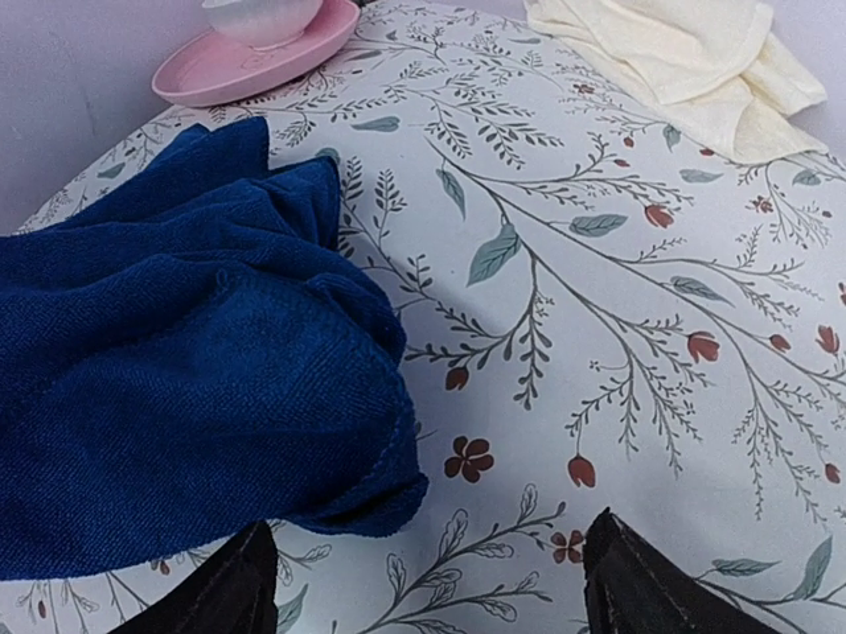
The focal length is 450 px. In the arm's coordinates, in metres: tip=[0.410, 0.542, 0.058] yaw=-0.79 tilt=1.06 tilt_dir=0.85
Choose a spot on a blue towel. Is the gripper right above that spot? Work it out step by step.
Blue towel: at (201, 382)
Where the gripper would land: (446, 557)
Error right in the image ≈ -0.057 m
Error up in the image ≈ 0.035 m
Image right, in the arm's axes = (cos(yaw), sin(yaw)) = (cos(-0.79), sin(-0.79)) = (0.704, -0.710)
Image up, in the arm's axes = (-sin(yaw), cos(yaw)) = (0.710, 0.704)
Move = error right * image right + error up * image up = -0.057 * (0.704, -0.710) + 0.035 * (0.710, 0.704) = (-0.015, 0.065) m
Target = tip + move = (0.410, 0.542) + (-0.015, 0.065) = (0.395, 0.607) m
Distance to move = sqrt((-0.015)^2 + 0.065^2) = 0.067 m
Lined up (within 0.02 m)? 0.067 >= 0.02, so no
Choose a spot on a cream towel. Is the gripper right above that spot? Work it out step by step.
Cream towel: at (703, 62)
Where the gripper would land: (446, 557)
Error right in the image ≈ 0.189 m
Error up in the image ≈ 0.256 m
Image right, in the arm's axes = (cos(yaw), sin(yaw)) = (cos(-0.79), sin(-0.79)) = (0.704, -0.710)
Image up, in the arm's axes = (-sin(yaw), cos(yaw)) = (0.710, 0.704)
Move = error right * image right + error up * image up = 0.189 * (0.704, -0.710) + 0.256 * (0.710, 0.704) = (0.315, 0.046) m
Target = tip + move = (0.410, 0.542) + (0.315, 0.046) = (0.725, 0.588) m
Distance to move = sqrt(0.315^2 + 0.046^2) = 0.318 m
Lined up (within 0.02 m)? 0.318 >= 0.02, so no
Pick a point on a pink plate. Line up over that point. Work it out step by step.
Pink plate: at (213, 71)
Where the gripper would land: (446, 557)
Error right in the image ≈ -0.204 m
Error up in the image ≈ 0.384 m
Image right, in the arm's axes = (cos(yaw), sin(yaw)) = (cos(-0.79), sin(-0.79)) = (0.704, -0.710)
Image up, in the arm's axes = (-sin(yaw), cos(yaw)) = (0.710, 0.704)
Move = error right * image right + error up * image up = -0.204 * (0.704, -0.710) + 0.384 * (0.710, 0.704) = (0.129, 0.415) m
Target = tip + move = (0.410, 0.542) + (0.129, 0.415) = (0.539, 0.957) m
Distance to move = sqrt(0.129^2 + 0.415^2) = 0.435 m
Lined up before the move (within 0.02 m)? 0.435 >= 0.02, so no
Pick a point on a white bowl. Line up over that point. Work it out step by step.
White bowl: at (262, 25)
Where the gripper would land: (446, 557)
Error right in the image ≈ -0.140 m
Error up in the image ≈ 0.383 m
Image right, in the arm's axes = (cos(yaw), sin(yaw)) = (cos(-0.79), sin(-0.79)) = (0.704, -0.710)
Image up, in the arm's axes = (-sin(yaw), cos(yaw)) = (0.710, 0.704)
Move = error right * image right + error up * image up = -0.140 * (0.704, -0.710) + 0.383 * (0.710, 0.704) = (0.173, 0.369) m
Target = tip + move = (0.410, 0.542) + (0.173, 0.369) = (0.583, 0.911) m
Distance to move = sqrt(0.173^2 + 0.369^2) = 0.408 m
Lined up before the move (within 0.02 m)? 0.408 >= 0.02, so no
